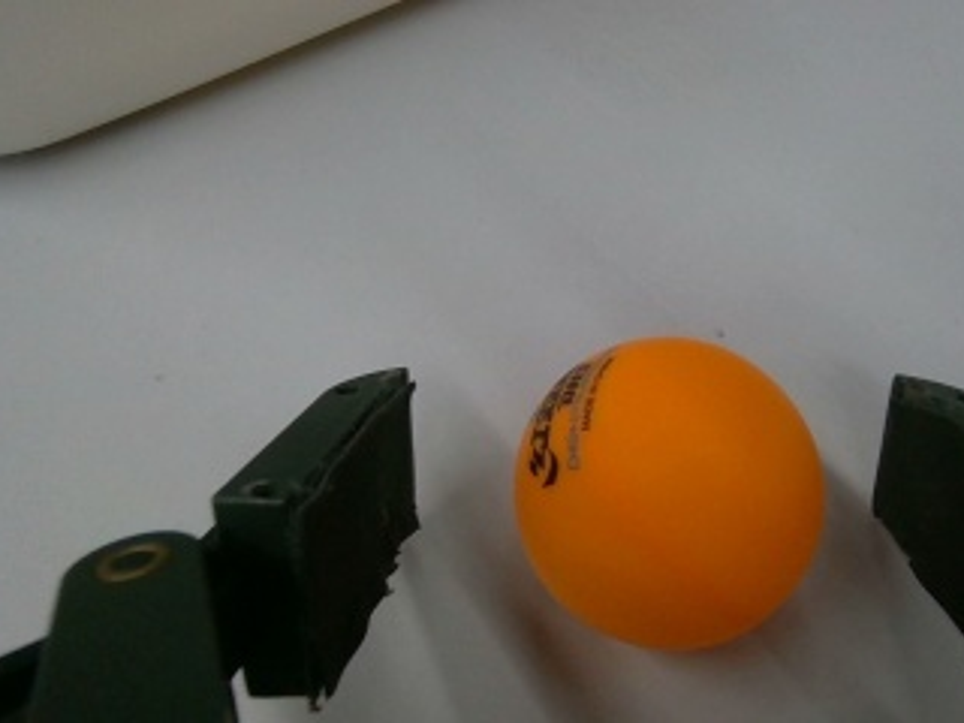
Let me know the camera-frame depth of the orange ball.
7.2 cm

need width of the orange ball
3.7 cm

